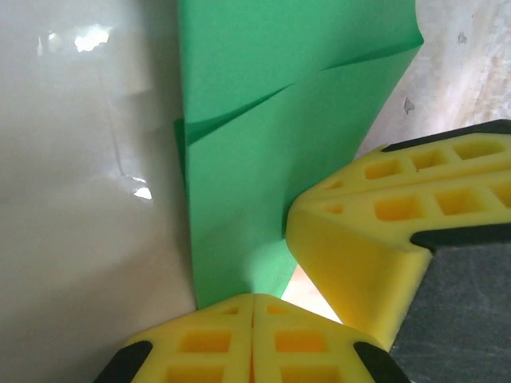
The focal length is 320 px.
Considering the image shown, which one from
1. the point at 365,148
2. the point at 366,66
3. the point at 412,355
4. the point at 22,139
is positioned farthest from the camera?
the point at 365,148

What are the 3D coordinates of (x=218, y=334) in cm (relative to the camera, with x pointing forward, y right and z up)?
(7.1, -0.7, -3.2)

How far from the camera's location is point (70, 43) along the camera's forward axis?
4.3 centimetres

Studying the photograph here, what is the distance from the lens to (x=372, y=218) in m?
0.067

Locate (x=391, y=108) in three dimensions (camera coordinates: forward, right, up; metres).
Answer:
(0.119, 0.054, 0.032)

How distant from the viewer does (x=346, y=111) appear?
0.094 meters

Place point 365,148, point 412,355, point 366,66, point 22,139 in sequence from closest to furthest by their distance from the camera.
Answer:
point 22,139, point 412,355, point 366,66, point 365,148

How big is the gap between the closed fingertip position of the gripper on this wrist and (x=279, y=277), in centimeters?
1.3

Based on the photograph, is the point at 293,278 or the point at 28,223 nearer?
the point at 28,223

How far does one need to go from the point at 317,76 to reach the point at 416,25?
5.5 cm

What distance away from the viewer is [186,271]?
0.237 feet

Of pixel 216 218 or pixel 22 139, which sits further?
pixel 216 218

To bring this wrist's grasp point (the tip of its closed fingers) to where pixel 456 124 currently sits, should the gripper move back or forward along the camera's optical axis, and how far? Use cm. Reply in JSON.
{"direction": "forward", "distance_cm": 9.3}

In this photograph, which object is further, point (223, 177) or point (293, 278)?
point (293, 278)

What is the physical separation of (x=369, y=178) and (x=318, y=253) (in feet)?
0.098

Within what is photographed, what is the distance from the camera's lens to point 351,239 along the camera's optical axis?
6.7 cm

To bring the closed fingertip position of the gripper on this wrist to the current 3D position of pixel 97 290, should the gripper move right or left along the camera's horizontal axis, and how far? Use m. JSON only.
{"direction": "left", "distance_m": 0.029}

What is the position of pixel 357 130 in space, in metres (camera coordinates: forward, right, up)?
(0.102, 0.035, 0.021)

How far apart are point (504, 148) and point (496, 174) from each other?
1.4cm

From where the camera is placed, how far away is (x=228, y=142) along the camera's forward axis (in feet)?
0.217

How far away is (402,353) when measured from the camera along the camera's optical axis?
0.214 feet

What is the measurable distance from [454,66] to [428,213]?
12.8 cm

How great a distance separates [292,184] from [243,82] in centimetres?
3.3

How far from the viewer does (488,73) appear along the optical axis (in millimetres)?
200

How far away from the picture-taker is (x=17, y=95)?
41mm

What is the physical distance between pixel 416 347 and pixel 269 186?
0.047 metres

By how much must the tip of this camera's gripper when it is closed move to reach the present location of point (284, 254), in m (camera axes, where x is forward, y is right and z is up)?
(0.003, 0.010, 0.016)
